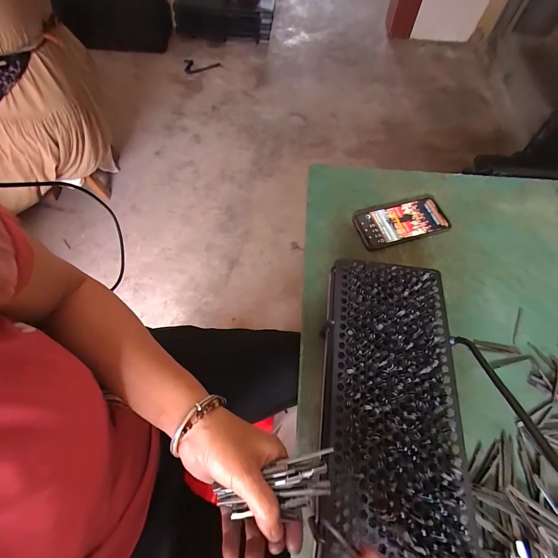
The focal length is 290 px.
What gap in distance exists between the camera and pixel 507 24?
67.30 inches

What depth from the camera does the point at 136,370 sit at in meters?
0.28

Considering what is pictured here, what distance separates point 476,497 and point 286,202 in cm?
113.8

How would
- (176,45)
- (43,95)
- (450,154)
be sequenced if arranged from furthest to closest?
1. (176,45)
2. (450,154)
3. (43,95)

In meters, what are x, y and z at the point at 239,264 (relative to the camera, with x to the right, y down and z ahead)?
(-0.162, -0.058, 1.197)

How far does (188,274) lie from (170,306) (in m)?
0.15

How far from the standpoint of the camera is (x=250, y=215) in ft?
4.28

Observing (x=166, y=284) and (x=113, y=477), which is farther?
(x=166, y=284)

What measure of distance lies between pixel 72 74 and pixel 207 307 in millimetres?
936

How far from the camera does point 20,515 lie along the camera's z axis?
0.580ft

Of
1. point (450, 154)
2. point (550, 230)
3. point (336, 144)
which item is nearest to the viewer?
point (550, 230)

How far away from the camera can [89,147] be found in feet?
3.87

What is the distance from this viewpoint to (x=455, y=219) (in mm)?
543

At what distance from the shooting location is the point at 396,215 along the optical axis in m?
0.52

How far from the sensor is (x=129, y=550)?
0.29 m

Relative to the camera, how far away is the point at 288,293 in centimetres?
114.1

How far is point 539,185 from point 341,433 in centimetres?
62.3

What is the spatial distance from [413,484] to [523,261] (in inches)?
16.96

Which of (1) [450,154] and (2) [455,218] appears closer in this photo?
(2) [455,218]

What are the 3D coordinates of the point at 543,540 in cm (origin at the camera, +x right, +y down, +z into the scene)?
(29.1, 28.8, 32.0)

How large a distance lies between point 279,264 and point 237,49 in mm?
1450

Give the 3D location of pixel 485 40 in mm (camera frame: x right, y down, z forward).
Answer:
(1337, -1546, 1886)

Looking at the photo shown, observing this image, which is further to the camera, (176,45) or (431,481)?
(176,45)
